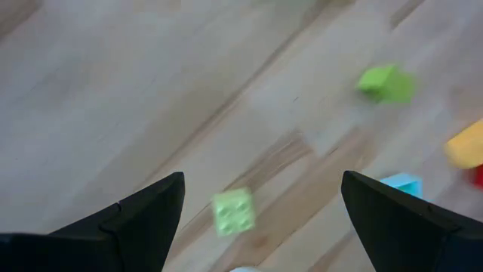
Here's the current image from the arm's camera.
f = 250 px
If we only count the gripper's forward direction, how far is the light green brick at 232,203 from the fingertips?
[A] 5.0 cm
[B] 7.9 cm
B
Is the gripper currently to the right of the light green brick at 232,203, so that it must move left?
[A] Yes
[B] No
A
